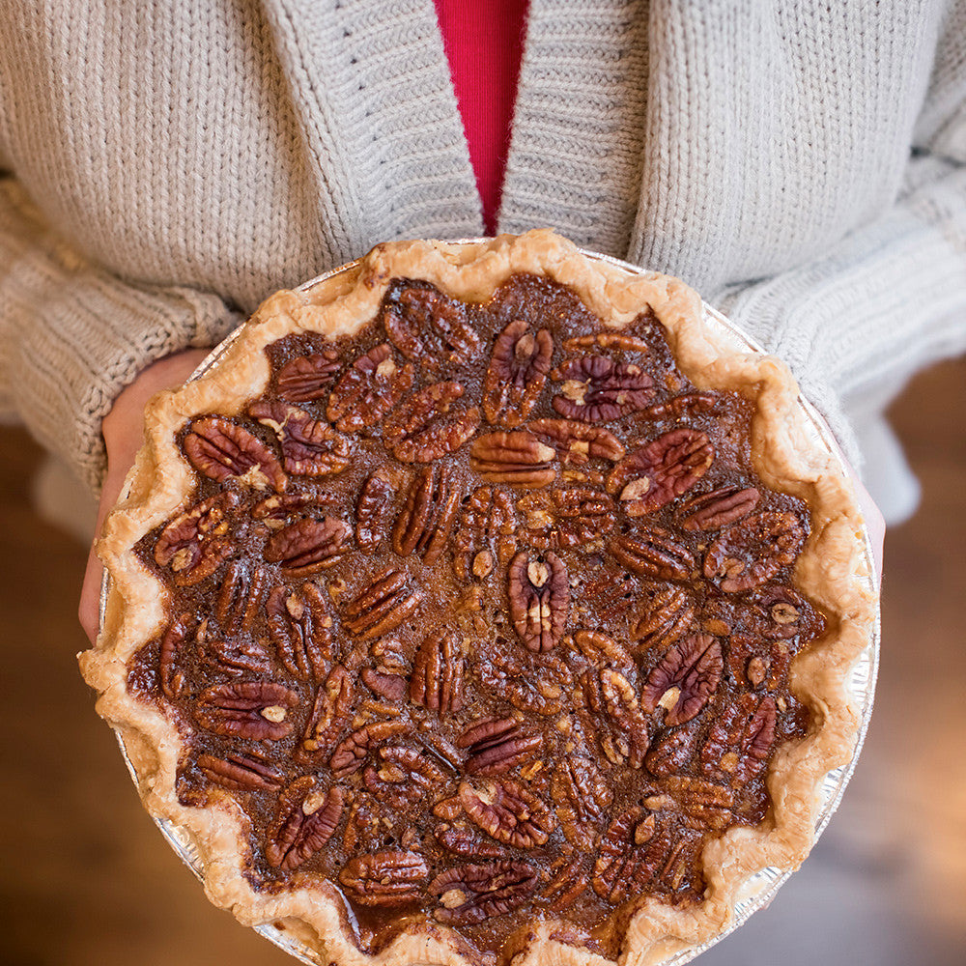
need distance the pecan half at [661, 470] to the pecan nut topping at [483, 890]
Roughly 13.9 cm.
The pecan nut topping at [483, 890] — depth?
Looks like 39.7 cm.
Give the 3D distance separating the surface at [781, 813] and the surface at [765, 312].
My estimate is 16.2 cm.
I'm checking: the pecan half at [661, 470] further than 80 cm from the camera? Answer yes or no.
no
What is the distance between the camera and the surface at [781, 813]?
38.9 cm, roughly.
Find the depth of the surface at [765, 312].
The camera is 43.4 cm from the surface at [765, 312].
